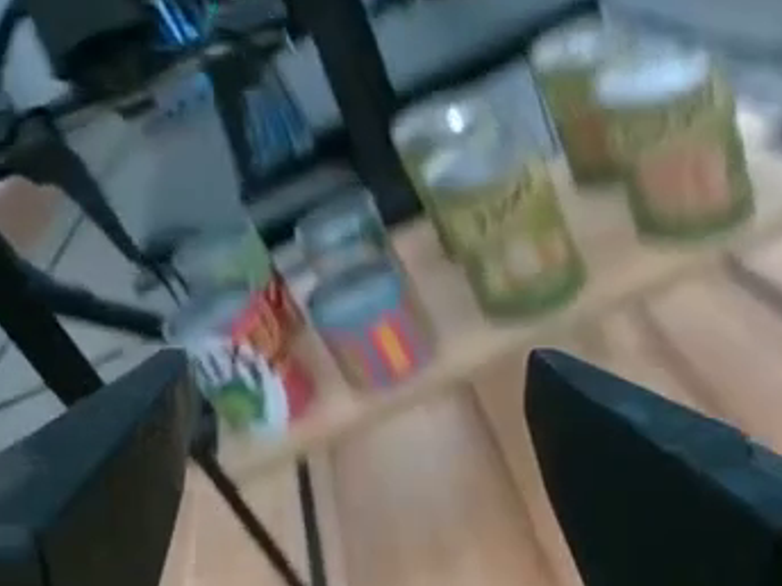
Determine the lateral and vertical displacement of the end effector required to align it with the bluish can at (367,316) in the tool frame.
right by 1.1 in, down by 5.1 in

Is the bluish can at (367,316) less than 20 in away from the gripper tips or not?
yes

